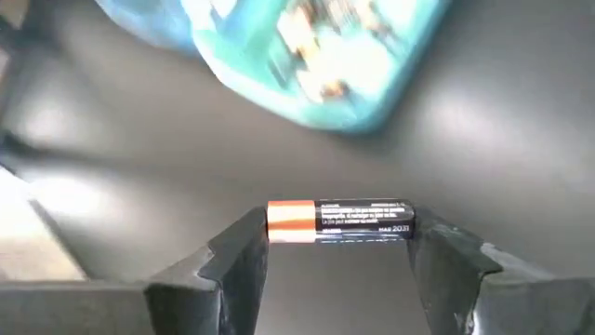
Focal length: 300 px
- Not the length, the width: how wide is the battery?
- 0.5 inches
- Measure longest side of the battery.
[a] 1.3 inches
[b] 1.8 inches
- [b] 1.8 inches
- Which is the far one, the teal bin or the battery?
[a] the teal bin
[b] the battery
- [a] the teal bin
